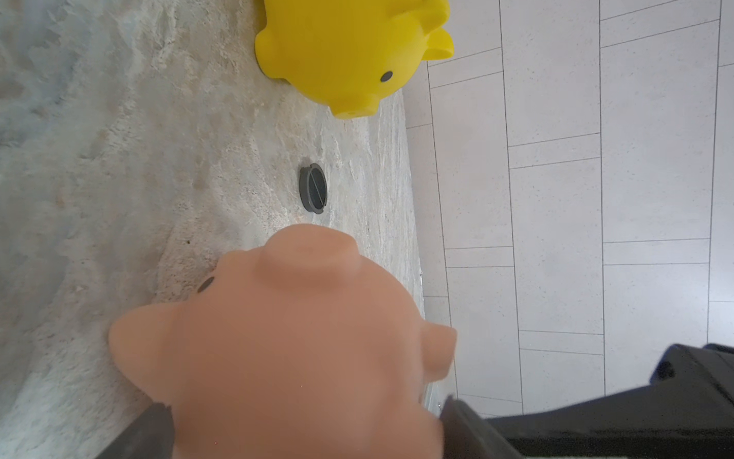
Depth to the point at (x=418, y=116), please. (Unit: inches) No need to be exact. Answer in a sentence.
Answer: From the lens, the point at (x=418, y=116) is about 28 inches away.
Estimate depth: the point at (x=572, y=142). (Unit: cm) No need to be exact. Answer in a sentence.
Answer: The point at (x=572, y=142) has a depth from the camera of 66 centimeters.
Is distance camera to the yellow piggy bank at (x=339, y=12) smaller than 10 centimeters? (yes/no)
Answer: no
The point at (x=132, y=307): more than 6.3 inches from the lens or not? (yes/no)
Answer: no
